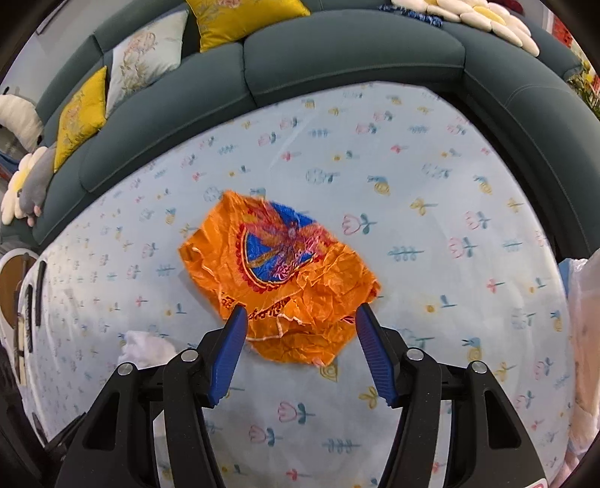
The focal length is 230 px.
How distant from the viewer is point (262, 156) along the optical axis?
0.671ft

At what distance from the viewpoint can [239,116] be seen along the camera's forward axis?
0.55 m

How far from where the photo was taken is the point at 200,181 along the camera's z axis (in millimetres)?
211

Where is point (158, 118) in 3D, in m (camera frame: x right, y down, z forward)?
(-0.404, -0.378, 0.485)

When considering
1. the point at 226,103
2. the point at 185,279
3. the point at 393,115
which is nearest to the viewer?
the point at 185,279

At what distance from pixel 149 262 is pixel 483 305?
280 mm

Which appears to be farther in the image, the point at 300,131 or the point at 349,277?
the point at 300,131

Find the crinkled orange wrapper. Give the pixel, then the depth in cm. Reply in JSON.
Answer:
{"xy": [285, 274], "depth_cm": 14.0}

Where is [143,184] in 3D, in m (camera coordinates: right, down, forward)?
(-0.203, -0.088, 0.240)

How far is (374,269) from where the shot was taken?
14.5 centimetres

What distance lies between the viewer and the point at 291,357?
0.422 feet

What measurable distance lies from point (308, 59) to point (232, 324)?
621mm

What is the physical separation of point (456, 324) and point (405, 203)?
0.307 ft

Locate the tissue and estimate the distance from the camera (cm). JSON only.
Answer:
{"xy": [148, 351], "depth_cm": 12.6}

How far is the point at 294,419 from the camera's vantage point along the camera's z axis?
12.1cm

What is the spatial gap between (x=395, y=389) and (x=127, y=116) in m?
0.90

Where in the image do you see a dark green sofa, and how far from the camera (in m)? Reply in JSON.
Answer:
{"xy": [338, 64], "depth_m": 0.445}

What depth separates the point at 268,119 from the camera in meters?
0.23

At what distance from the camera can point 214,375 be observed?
69 mm

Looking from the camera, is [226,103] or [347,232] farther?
[226,103]
